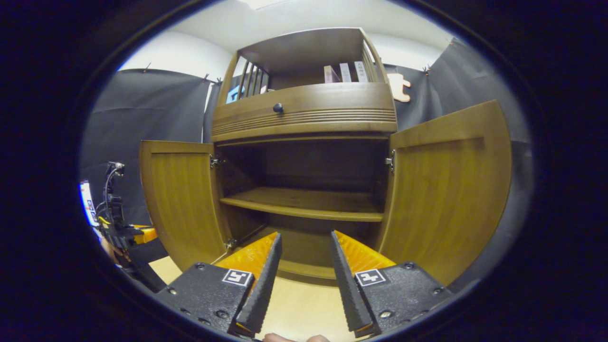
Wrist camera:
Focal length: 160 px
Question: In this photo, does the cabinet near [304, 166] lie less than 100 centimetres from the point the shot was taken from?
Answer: Yes

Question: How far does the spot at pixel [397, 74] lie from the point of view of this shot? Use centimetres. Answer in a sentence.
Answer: The camera is separated from the spot at pixel [397, 74] by 68.4 centimetres.

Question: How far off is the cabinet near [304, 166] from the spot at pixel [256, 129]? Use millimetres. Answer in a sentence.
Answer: As the crow flies, the spot at pixel [256, 129] to the cabinet near [304, 166] is 351 millimetres.

